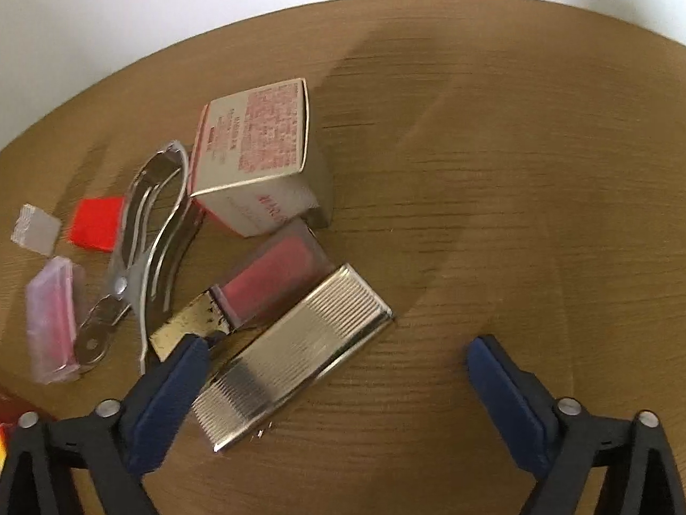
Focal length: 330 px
[request] How far should the jaws open to grab the ribbed silver box (inches)? Tell me briefly.
[reply] About 1.0 in, judging by the image.
[request] How far from the camera would you say the ribbed silver box is (inches)? Answer in a sentence.
[reply] It's about 4.5 in away.
